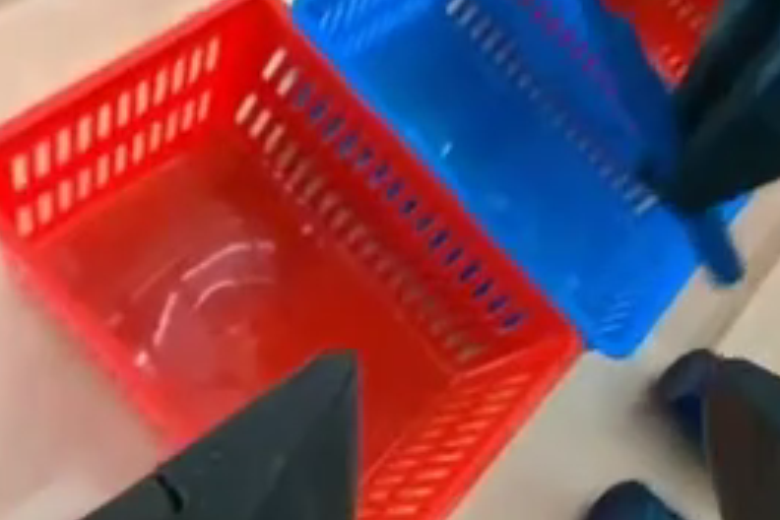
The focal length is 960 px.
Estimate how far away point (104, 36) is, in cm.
33.2
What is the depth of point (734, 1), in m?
0.253
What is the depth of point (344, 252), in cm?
33.5
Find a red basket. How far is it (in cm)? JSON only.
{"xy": [226, 228], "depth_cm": 32.1}
